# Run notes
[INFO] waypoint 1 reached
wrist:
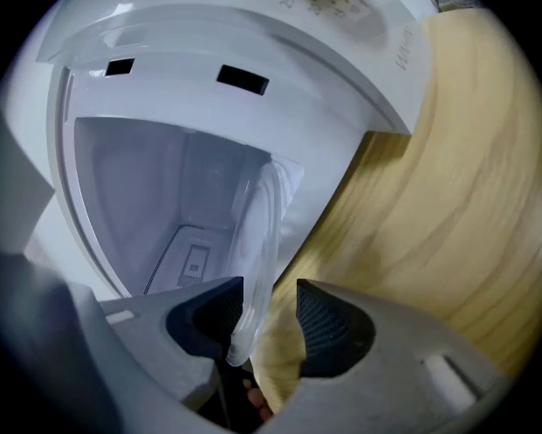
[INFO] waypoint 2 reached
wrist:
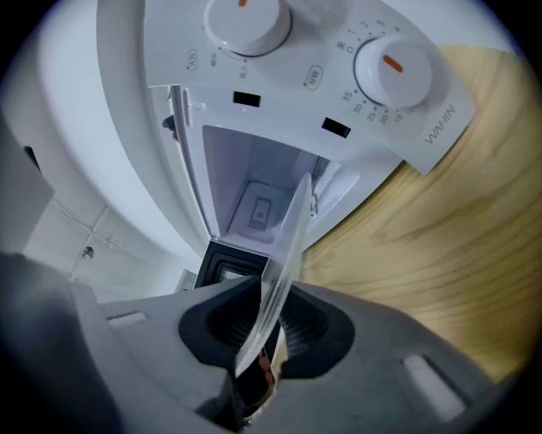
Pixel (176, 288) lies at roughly 243.0 centimeters from the camera.
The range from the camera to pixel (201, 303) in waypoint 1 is 4.9 centimeters.
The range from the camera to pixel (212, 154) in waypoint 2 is 15.8 centimeters.
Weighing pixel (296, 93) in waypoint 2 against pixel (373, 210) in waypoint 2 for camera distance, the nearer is pixel (296, 93) in waypoint 2.
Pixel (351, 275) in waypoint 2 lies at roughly 16.4 centimeters from the camera.
